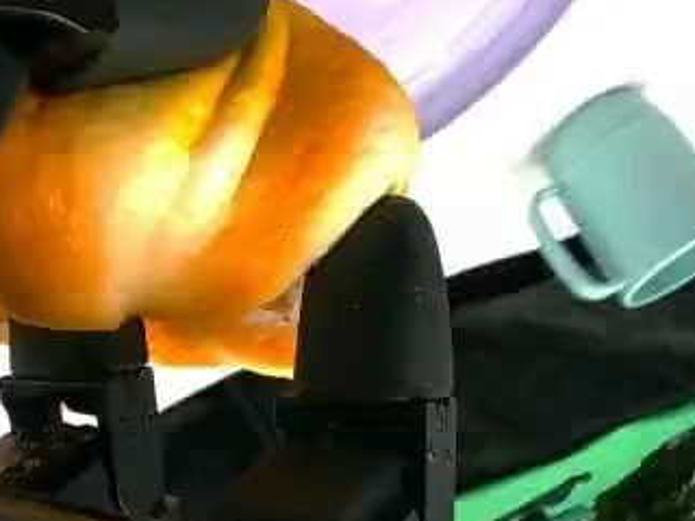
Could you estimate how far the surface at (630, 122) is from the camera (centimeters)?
44.5 cm
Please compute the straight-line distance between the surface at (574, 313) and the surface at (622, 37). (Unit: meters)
0.608 m
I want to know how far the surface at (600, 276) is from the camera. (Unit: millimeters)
456 mm
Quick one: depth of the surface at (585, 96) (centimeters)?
44.3 cm
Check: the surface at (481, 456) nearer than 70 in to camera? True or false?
True
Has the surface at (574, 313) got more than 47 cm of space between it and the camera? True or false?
True
